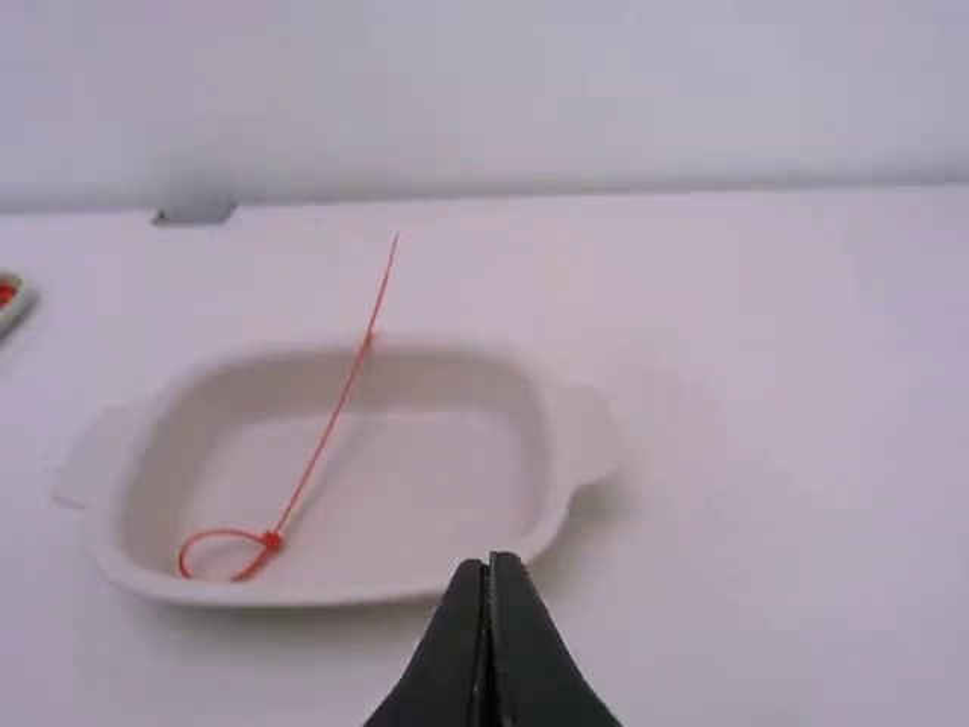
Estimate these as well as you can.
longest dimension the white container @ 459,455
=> 0.224 m
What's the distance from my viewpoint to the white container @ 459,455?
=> 0.305 m
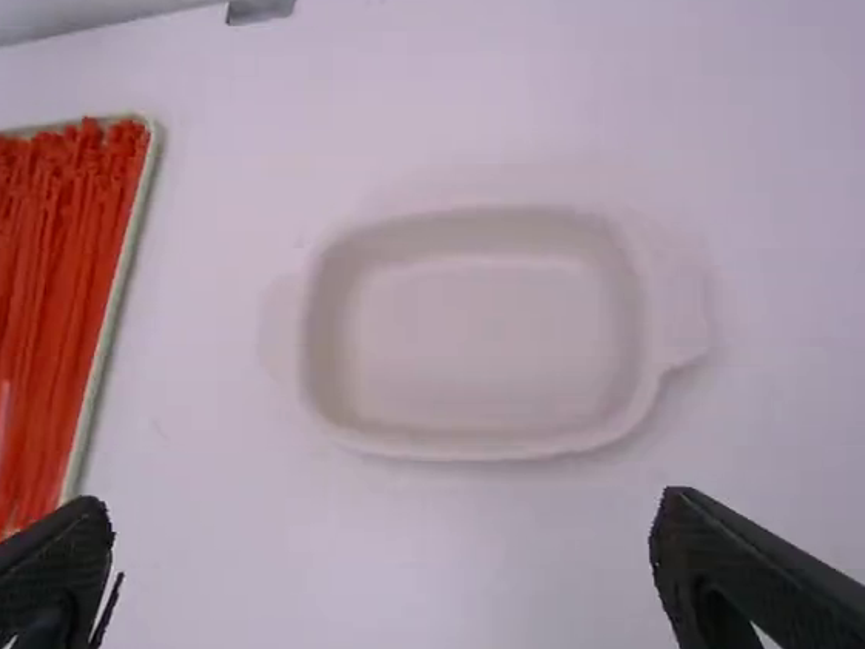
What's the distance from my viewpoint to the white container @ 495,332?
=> 0.357 m
